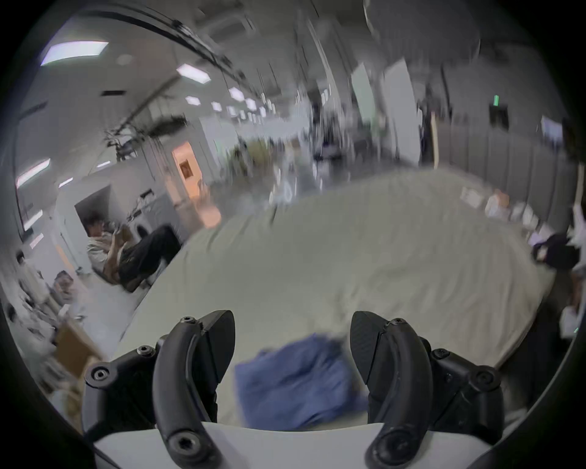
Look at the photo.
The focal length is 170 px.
The actual distance between the point at (x=375, y=301) and the point at (x=372, y=251) is close to 9 inches.
The z-distance from the camera to the point at (x=362, y=277) is 20 inches.
Of the point at (x=375, y=301) and the point at (x=372, y=251), the one sitting further away is the point at (x=372, y=251).
